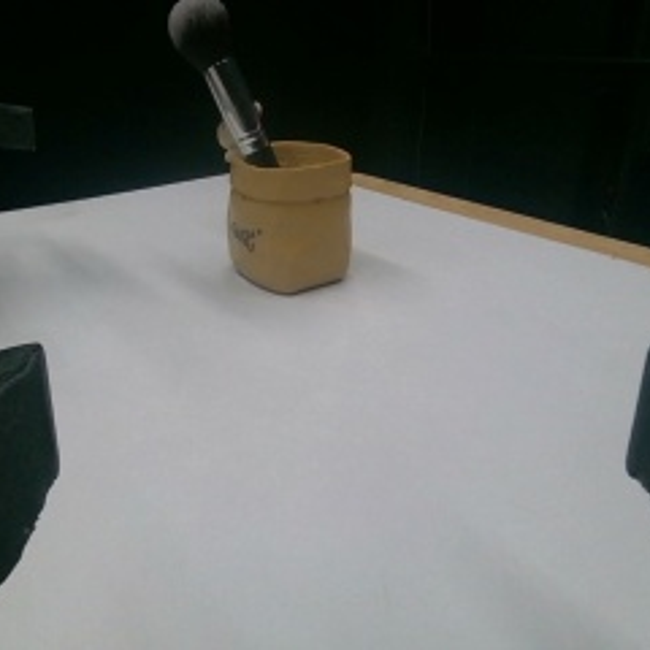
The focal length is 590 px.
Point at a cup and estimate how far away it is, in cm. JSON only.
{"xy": [288, 207], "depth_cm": 33.6}
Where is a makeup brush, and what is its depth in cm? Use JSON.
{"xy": [196, 41], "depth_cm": 32.1}
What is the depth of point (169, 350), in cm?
30.2
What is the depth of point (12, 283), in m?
0.39
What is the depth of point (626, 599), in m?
0.17
